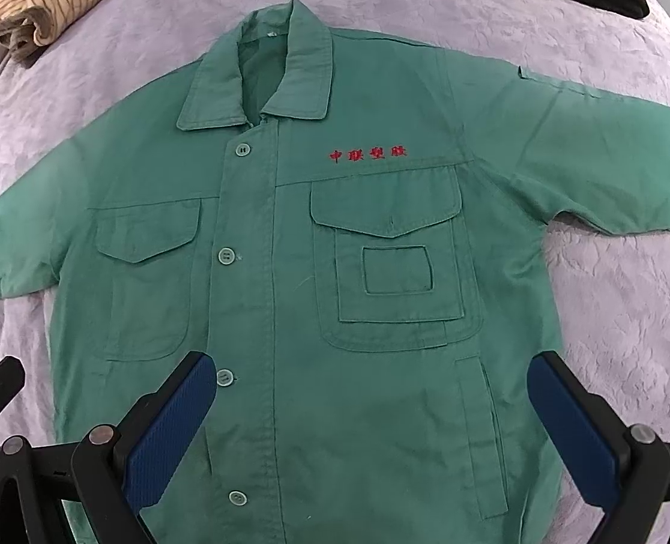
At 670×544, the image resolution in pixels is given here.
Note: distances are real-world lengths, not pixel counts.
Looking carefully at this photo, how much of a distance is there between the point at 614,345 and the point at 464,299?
6.11 inches

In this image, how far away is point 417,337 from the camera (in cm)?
29.4

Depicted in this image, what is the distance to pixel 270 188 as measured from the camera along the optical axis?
355 millimetres

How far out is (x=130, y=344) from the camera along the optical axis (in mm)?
329

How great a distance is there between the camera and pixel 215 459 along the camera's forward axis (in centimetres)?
28.3

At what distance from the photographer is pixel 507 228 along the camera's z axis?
29.8 centimetres

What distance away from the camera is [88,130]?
1.344 feet

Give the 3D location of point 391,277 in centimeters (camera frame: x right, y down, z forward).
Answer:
(4.8, 0.5, 31.4)

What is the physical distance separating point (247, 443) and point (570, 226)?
0.351 meters

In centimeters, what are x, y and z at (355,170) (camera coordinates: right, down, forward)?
(1.8, -9.7, 34.5)

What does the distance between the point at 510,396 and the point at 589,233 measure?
0.175 m

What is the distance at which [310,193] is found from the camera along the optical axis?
34.8cm

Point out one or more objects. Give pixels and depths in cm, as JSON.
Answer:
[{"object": "lilac blanket", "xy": [651, 297], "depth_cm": 26.4}, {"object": "green work jacket", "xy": [290, 297], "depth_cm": 32.1}]

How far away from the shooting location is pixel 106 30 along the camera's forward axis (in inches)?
19.16

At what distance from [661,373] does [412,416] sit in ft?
0.831

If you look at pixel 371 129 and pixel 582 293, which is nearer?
pixel 582 293

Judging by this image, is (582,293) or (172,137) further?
(172,137)
